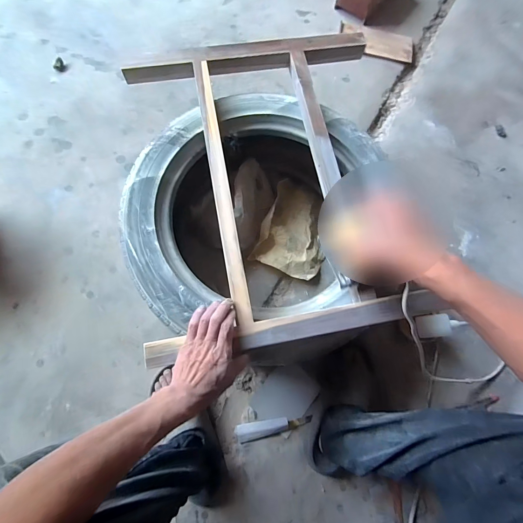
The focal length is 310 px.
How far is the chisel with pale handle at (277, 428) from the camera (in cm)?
69.0
